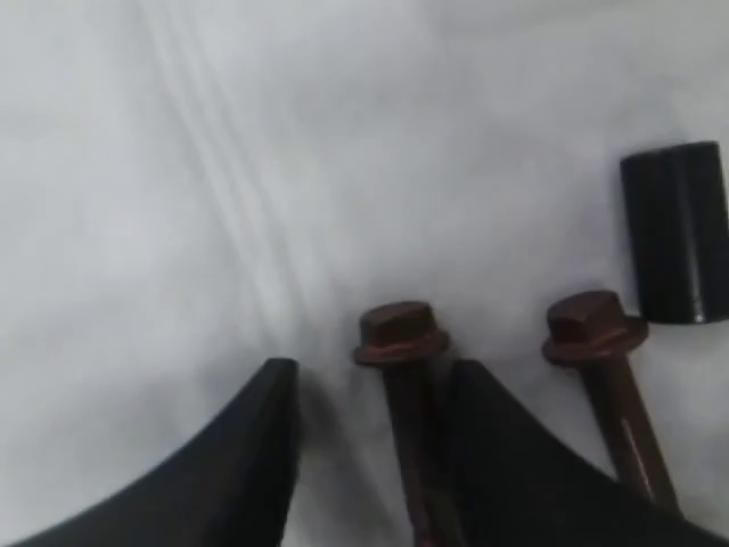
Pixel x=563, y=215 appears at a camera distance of 12 centimeters.
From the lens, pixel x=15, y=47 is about 12 centimeters away.
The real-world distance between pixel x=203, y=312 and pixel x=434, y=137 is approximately 6 centimeters.
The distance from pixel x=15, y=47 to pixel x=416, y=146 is 9 centimeters.
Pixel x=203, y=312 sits 12 centimeters from the camera.
